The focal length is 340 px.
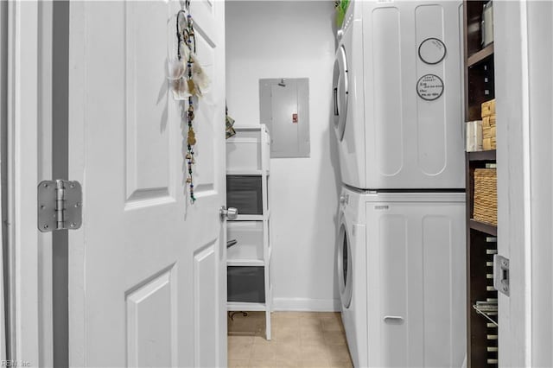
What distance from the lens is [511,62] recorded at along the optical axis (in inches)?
20.6

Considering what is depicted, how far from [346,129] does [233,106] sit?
120 cm

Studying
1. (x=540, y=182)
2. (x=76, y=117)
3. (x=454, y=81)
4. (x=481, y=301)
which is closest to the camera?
(x=540, y=182)

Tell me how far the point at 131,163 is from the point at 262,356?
1662 mm

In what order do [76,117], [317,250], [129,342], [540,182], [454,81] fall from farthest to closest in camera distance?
[317,250] > [454,81] > [129,342] > [76,117] > [540,182]

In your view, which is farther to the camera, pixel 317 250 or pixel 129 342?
pixel 317 250

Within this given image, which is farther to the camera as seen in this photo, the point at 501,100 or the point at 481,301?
the point at 481,301

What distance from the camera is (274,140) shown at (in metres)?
2.70

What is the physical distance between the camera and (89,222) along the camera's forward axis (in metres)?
0.61

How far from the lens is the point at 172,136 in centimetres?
94

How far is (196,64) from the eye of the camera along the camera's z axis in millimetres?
1032

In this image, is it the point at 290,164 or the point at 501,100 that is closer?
the point at 501,100

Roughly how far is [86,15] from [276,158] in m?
2.13

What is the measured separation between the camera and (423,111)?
1609 mm

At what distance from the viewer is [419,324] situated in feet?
5.29

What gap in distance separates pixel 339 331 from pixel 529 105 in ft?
6.99

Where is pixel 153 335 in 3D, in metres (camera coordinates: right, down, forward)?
(-0.30, 0.37, 0.83)

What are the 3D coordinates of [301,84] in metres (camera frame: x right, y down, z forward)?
(0.20, -0.78, 2.67)

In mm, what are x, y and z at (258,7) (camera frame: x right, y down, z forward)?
(-139, -1382, 2686)

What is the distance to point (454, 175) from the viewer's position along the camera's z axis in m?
1.61

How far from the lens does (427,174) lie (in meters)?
1.62

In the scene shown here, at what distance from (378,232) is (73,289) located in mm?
1319

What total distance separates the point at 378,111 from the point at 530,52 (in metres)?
1.14
